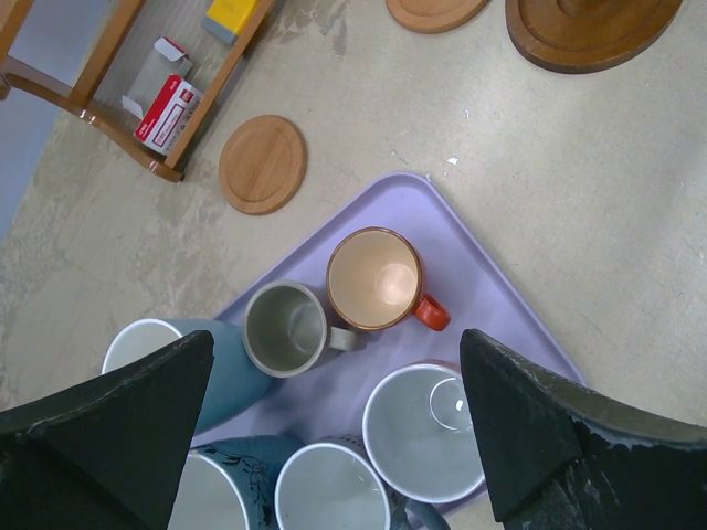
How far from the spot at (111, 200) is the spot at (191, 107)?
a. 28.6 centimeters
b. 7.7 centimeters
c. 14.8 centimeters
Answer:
c.
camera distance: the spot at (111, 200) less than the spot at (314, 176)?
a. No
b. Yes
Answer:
a.
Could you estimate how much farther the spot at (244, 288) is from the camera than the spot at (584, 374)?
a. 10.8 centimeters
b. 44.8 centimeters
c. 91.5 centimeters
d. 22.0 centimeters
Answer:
a.
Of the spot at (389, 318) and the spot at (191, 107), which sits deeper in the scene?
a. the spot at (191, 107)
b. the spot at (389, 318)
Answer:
a.
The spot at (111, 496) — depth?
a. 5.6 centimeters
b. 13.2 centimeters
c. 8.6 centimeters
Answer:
c.
